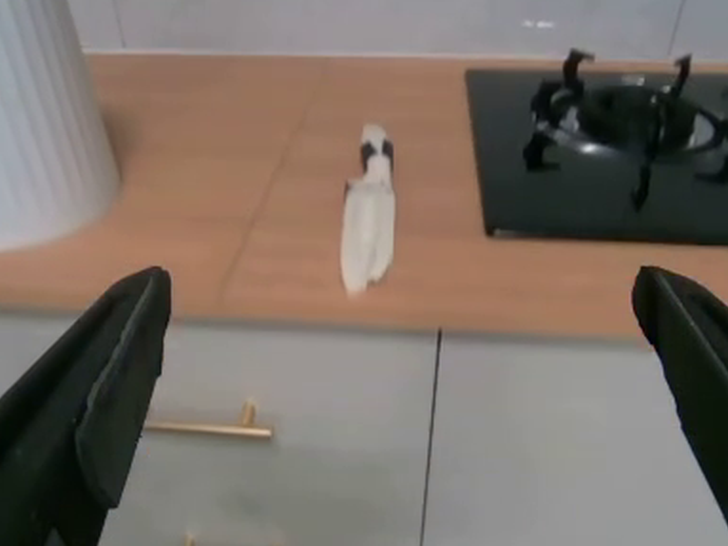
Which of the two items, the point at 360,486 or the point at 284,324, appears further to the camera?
the point at 360,486

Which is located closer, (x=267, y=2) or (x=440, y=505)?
(x=440, y=505)

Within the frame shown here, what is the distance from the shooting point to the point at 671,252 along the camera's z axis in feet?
1.57

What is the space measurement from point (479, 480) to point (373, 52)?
643 millimetres

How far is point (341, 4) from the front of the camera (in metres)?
0.90

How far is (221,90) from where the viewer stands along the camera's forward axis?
0.80 metres

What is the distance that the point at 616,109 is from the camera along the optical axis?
662 millimetres

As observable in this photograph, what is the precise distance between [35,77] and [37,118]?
0.096 feet

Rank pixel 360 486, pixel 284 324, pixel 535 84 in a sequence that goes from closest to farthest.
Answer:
pixel 284 324 < pixel 360 486 < pixel 535 84

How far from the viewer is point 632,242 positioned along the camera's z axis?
0.49m

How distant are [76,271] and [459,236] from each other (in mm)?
296

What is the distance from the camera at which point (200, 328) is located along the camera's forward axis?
1.488ft

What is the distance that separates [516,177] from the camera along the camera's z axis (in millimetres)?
579

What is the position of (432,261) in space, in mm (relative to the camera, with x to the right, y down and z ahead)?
(51, -8, 472)

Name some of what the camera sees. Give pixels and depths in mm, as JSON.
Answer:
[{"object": "knife", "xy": [367, 229], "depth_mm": 487}]

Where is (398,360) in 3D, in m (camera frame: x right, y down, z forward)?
(0.025, 0.066, 0.460)

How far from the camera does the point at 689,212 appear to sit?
0.53 m

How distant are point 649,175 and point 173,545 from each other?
628 mm
